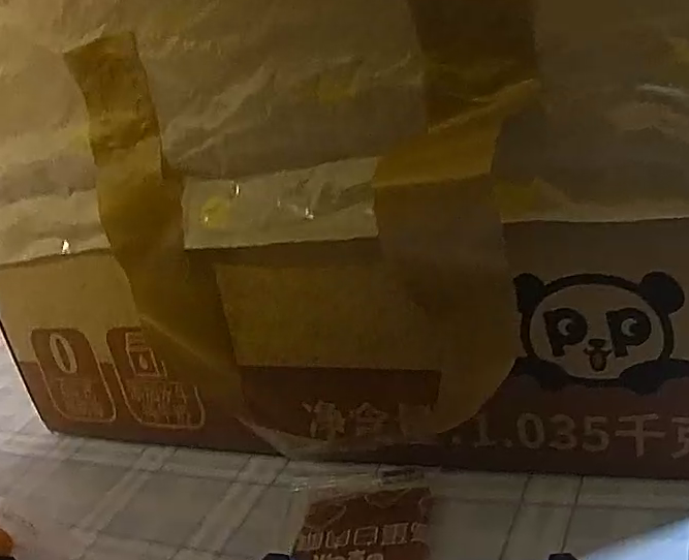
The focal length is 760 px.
Prompt: So how far away from us is the surface at [299, 66] in this picture?
Response: 199 millimeters.

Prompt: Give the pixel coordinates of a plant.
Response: There isn't a plant in this view.

Prompt: Where in the image can you see the brown packet?
Response: [370, 548]

